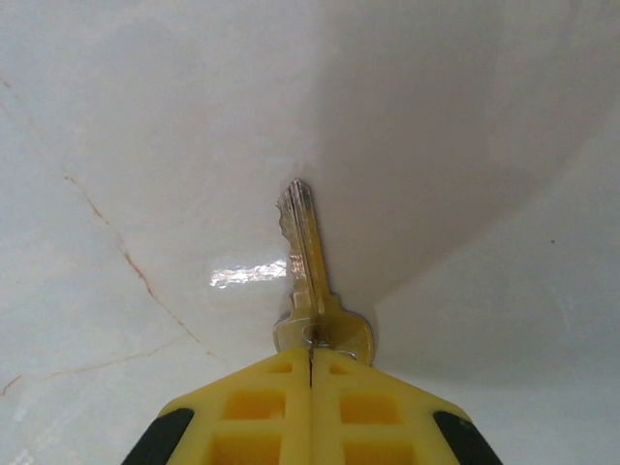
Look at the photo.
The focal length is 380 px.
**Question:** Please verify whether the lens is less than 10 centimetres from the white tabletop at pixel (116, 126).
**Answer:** Yes

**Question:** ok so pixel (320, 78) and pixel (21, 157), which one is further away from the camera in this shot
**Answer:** pixel (21, 157)

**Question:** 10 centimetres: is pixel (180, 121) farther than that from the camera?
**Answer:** No

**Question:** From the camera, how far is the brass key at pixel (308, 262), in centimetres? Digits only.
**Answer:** 8.8

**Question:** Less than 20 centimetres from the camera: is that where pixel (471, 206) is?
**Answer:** Yes

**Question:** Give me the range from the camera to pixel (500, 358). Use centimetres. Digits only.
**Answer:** 8.8

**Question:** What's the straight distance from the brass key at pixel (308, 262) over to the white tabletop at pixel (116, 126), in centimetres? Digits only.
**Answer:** 5.3

